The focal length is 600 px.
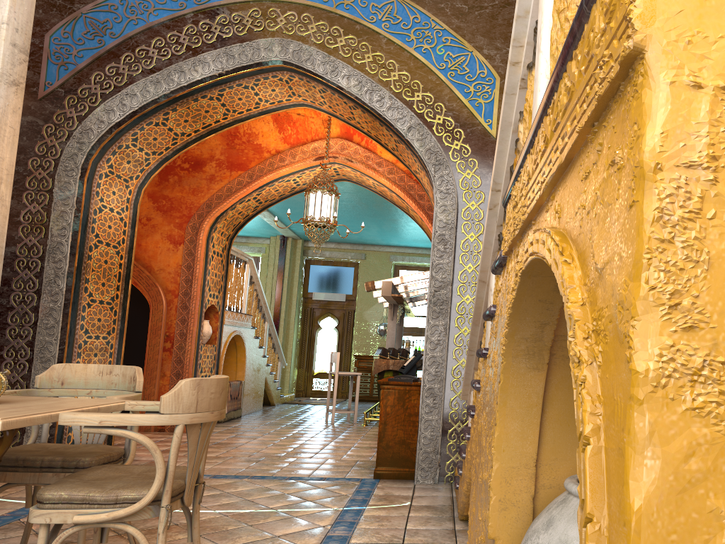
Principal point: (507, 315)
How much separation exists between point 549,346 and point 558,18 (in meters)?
1.13

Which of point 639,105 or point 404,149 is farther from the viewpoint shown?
point 404,149

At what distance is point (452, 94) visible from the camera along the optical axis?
21.9 feet

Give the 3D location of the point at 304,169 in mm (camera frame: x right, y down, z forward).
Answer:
(-3326, -2346, 9721)

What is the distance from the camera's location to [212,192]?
30.9 ft

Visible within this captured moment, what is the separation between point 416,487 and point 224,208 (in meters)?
5.94

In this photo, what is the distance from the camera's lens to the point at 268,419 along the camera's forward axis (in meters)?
11.4

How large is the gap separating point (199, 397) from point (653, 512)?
8.79 ft

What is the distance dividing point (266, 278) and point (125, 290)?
9.77 meters

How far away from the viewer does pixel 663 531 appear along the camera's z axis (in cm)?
74

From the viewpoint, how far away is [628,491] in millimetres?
753

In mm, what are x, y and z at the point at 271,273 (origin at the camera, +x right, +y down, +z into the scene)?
(-6562, -1167, 16687)

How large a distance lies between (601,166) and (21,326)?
7132 millimetres

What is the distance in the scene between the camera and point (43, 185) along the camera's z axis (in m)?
6.14

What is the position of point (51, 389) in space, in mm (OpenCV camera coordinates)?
(-2914, 473, 3859)

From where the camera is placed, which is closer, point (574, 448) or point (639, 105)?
point (639, 105)

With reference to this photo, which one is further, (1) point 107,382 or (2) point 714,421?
(1) point 107,382

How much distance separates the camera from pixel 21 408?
8.99 feet

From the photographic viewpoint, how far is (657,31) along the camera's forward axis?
78cm

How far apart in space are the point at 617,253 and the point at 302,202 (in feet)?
42.3

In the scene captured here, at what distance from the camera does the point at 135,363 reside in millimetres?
9895

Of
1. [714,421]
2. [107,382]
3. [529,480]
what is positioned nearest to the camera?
[714,421]

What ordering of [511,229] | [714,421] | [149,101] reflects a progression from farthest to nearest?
[149,101]
[511,229]
[714,421]
